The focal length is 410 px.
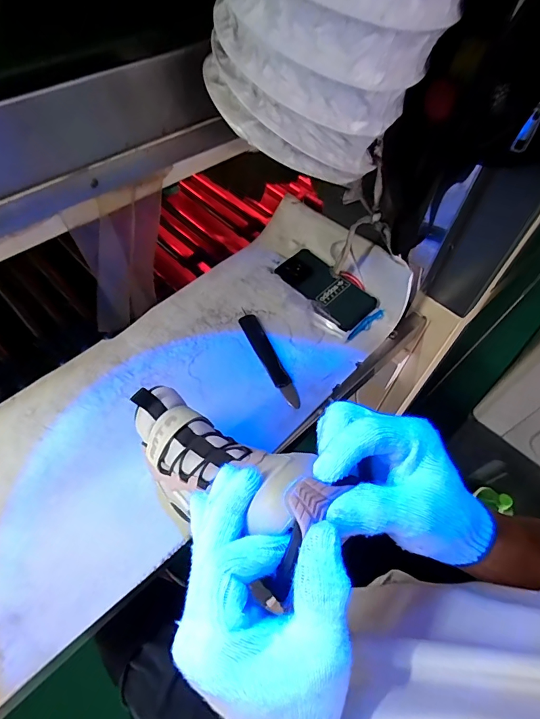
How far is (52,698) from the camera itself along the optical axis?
93.2 centimetres

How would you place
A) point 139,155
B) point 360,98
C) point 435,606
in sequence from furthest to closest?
1. point 139,155
2. point 360,98
3. point 435,606

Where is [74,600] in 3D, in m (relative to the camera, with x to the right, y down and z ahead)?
(-0.206, 0.254, 0.432)

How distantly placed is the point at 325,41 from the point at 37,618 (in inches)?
23.73

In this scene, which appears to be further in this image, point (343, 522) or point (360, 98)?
point (360, 98)

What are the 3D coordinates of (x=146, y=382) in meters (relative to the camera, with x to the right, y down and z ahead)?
(-0.174, 0.033, 0.577)

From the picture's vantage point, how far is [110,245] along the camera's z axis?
1.715ft

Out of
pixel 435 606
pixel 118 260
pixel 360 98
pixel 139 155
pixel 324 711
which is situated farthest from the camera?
pixel 118 260

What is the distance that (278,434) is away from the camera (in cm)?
54.6

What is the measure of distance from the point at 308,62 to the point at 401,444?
31.6 centimetres

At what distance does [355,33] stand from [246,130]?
13.3 centimetres

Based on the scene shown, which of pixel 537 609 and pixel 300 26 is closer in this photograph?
pixel 537 609

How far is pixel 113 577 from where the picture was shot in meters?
0.447

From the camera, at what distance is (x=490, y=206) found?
19.65 inches

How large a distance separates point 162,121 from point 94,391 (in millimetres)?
353

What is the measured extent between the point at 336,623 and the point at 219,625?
62 mm

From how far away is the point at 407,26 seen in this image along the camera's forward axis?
1.034ft

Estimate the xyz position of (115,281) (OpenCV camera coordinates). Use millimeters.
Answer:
(-214, -109, 571)

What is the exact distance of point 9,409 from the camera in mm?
543

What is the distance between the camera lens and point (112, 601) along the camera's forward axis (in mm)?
435

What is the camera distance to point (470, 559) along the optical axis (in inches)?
12.19

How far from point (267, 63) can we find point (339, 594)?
42.3 centimetres
